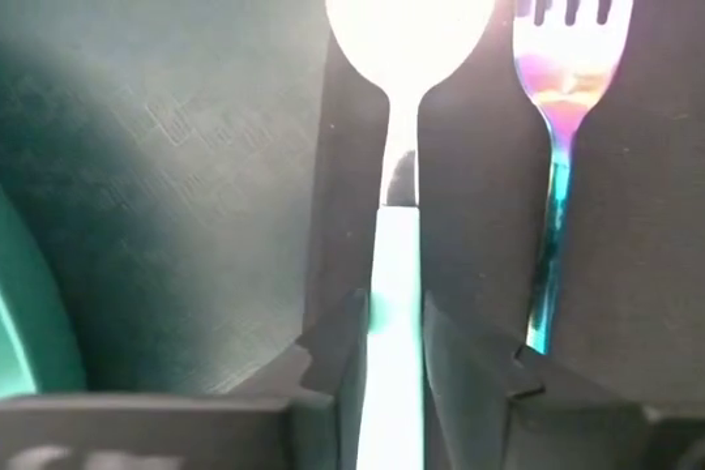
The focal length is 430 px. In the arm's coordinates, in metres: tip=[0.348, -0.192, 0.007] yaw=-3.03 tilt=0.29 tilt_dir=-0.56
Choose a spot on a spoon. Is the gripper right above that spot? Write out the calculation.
Spoon: at (396, 196)
Spot straight below the gripper: (398, 306)
Gap right in the picture ≈ -0.001 m
Gap up in the picture ≈ 0.027 m
Picture right, in the arm's axes = (cos(yaw), sin(yaw)) = (cos(-3.03), sin(-3.03)) = (-0.994, -0.111)
Picture up, in the arm's axes = (-sin(yaw), cos(yaw)) = (0.111, -0.994)
Move = gap right × picture right + gap up × picture up = -0.001 × (-0.994, -0.111) + 0.027 × (0.111, -0.994) = (0.004, -0.027) m
Goal = tip + move = (0.348, -0.192) + (0.004, -0.027) = (0.352, -0.219) m
Distance to move = √(0.004² + (-0.027)²) = 0.027 m
Lined up (within 0.02 m)? 0.027 ≥ 0.02, so no
